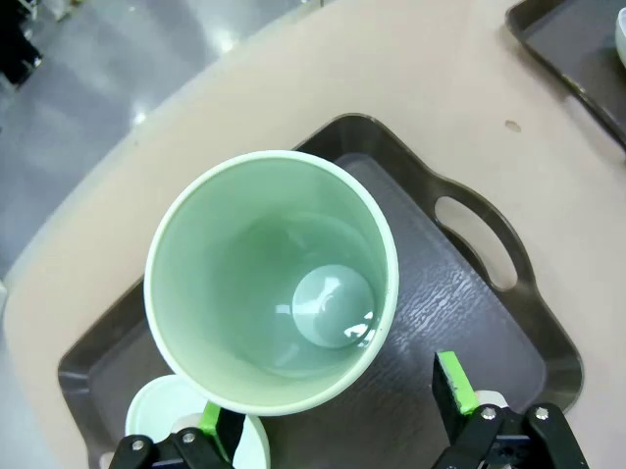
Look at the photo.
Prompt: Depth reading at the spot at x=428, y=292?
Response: 259 mm

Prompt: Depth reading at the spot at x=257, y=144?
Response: 306 mm

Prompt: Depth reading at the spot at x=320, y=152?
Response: 290 mm

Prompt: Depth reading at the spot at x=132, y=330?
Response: 264 mm

